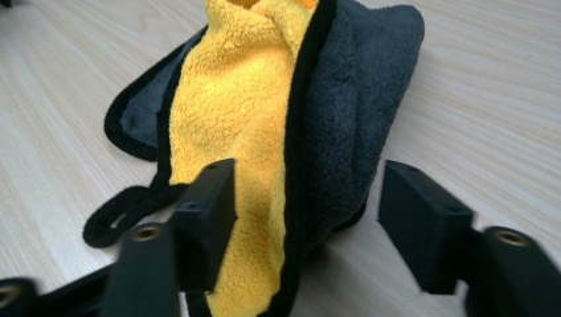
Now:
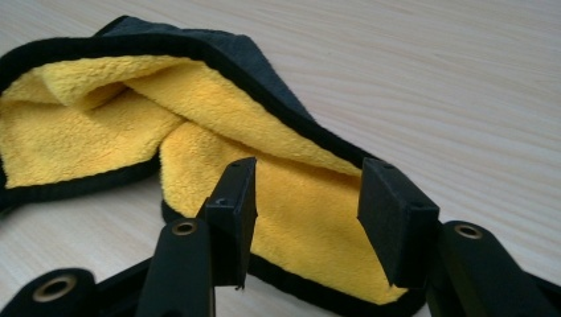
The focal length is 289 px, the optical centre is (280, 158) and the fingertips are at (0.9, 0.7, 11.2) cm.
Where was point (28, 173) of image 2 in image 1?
[191, 170]
